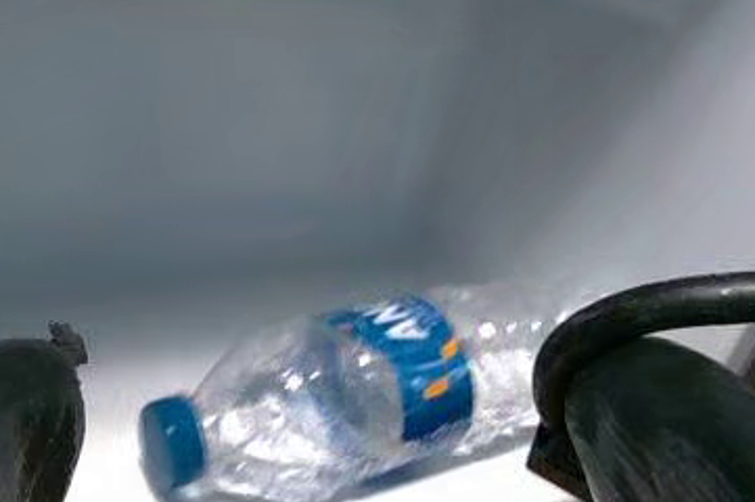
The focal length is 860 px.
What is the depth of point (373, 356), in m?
0.323
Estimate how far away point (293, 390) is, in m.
0.319
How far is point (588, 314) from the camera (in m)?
0.093
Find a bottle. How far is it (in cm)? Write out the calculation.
Location: (327, 402)
Edge pixels: (345, 310), (384, 473)
Size in the image = sqrt((384 - 345)^2 + (473 - 310)^2) = 168 px
True size ≈ 6.6 cm
Depth = focal length * true size / size in the image = 860 * 6.6 / 168 = 33.8 cm
